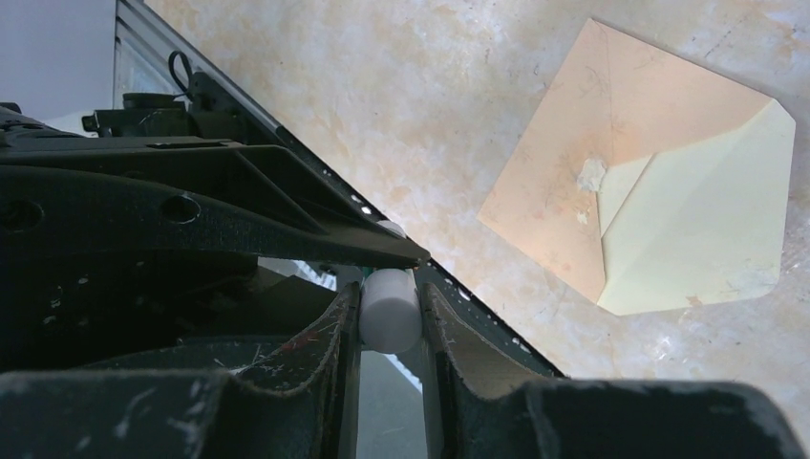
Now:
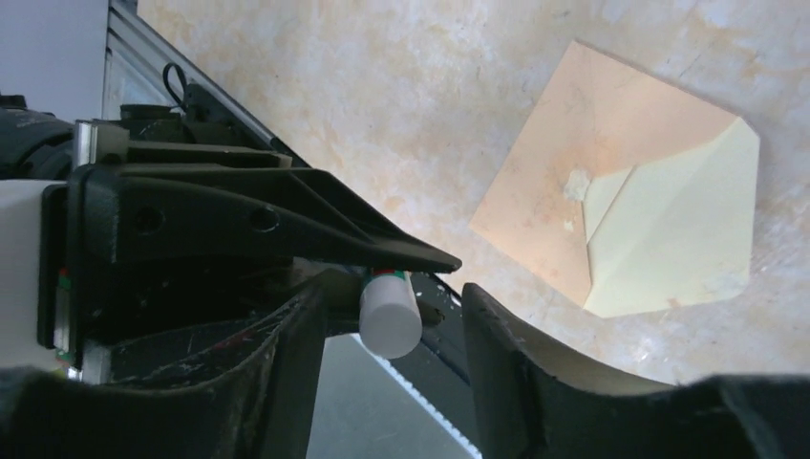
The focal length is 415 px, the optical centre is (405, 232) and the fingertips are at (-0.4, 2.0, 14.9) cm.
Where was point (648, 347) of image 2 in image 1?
[665, 347]
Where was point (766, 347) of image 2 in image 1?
[796, 349]
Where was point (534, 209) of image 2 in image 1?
[545, 200]
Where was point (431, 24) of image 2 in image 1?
[438, 5]
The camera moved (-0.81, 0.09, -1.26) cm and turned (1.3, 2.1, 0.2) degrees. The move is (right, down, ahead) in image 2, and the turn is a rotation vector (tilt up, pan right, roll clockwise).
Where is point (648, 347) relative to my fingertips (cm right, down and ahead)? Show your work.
Match in image 1: (665, 347)
Lens distortion: small
Corrected for the turn = (665, 347) rotated by (-1.3, -2.1, -0.2) degrees = (646, 354)
Shift in y = 354 - 347 = 7 px, too small to triangulate
Depth ~ 30.1 cm
Right of the camera ~ 17.9 cm
Down from the camera ~ 8.5 cm
From the fingertips = (right, down, depth) - fingertips = (17.9, 8.5, 30.1) - (-0.4, 2.0, 14.9) = (18.3, 6.5, 15.2) cm
If I closed now, would that point be between the fingertips? no
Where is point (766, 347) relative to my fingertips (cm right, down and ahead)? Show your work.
Match in image 1: (796, 349)
Lens distortion: small
Corrected for the turn = (796, 349) rotated by (-1.3, -2.1, -0.2) degrees = (771, 354)
Shift in y = 354 - 347 = 7 px, too small to triangulate
Depth ~ 26.2 cm
Right of the camera ~ 23.2 cm
Down from the camera ~ 7.4 cm
From the fingertips = (right, down, depth) - fingertips = (23.2, 7.4, 26.2) - (-0.4, 2.0, 14.9) = (23.6, 5.4, 11.3) cm
If I closed now, would that point be between the fingertips? no
